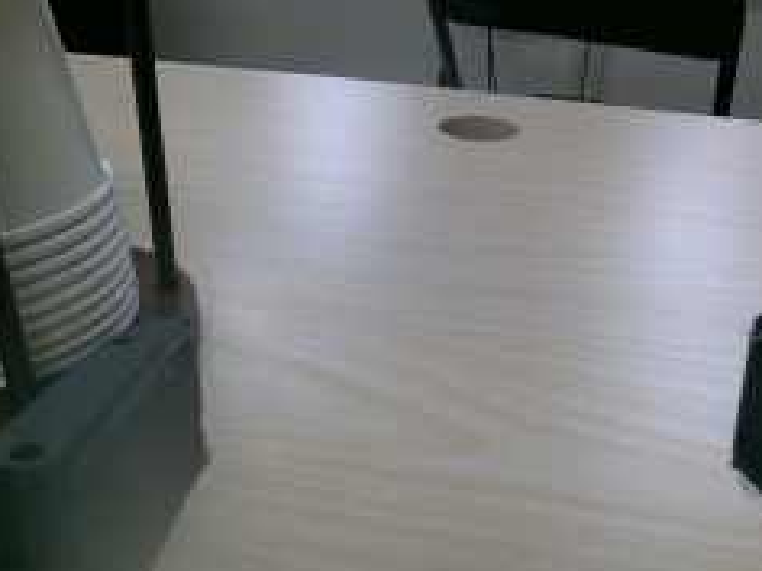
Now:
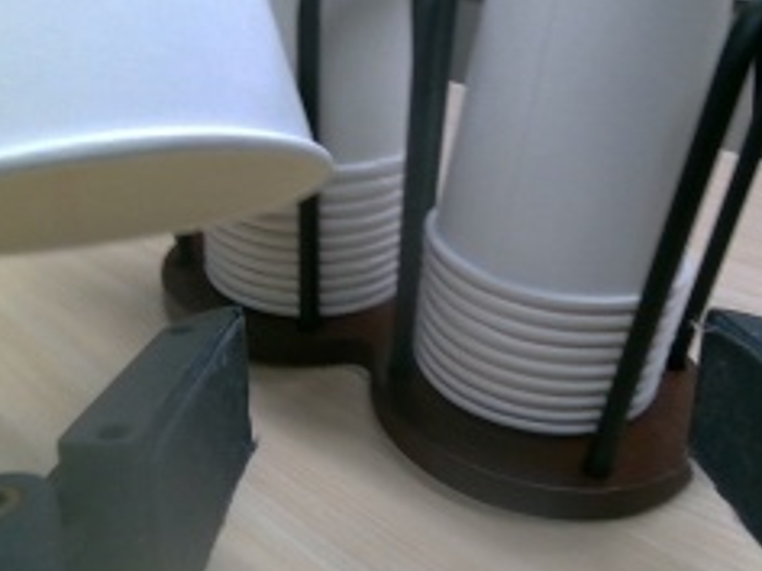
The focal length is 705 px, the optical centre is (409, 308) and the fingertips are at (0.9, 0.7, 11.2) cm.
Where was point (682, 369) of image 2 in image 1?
[176, 286]
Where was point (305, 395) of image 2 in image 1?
out of view
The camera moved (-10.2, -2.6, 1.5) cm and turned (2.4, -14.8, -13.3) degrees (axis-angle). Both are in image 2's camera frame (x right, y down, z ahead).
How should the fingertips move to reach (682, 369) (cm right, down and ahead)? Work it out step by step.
In image 1: (176, 286)
Lens distortion: small
With the camera's turn undone = (176, 286) rotated by (-2.4, 14.8, 13.3) degrees = (372, 286)
Shift in x = 372 - 682 = -310 px
Pixels from centre = 372 - 409 = -37 px
Depth = (focal length * move right - pixels from centre * move ahead) / shift = (705 * (-10.2) - (-37) * 1.5) / (-310) = (-7191 - (-55.5)) / (-310) = -7135.5 / (-310) = 23.0 cm
Right of the camera = (x - centre x) * depth / focal length = (682 - 409) * 23.0 / 705 = 8.9 cm
Down from the camera = (y - centre y) * depth / focal length = (369 - 308) * 23.0 / 705 = 2.0 cm
Offset = (right, down, depth) - fingertips = (8.9, 2.0, 23.0) - (0.9, 0.7, 11.2) = (8.0, 1.3, 11.8) cm
Would closing now pinch that exact spot? no
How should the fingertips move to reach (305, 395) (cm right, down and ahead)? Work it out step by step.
In image 1: out of view, so can't triangulate
Depth by eye: about 21.9 cm
Right of the camera = (x - centre x) * depth / focal length = (305 - 409) * 21.9 / 705 = -3.2 cm
Down from the camera = (y - centre y) * depth / focal length = (395 - 308) * 21.9 / 705 = 2.7 cm
Offset = (right, down, depth) - fingertips = (-3.2, 2.7, 21.9) - (0.9, 0.7, 11.2) = (-4.1, 2.0, 10.7) cm
Would closing now pinch that exact spot? no
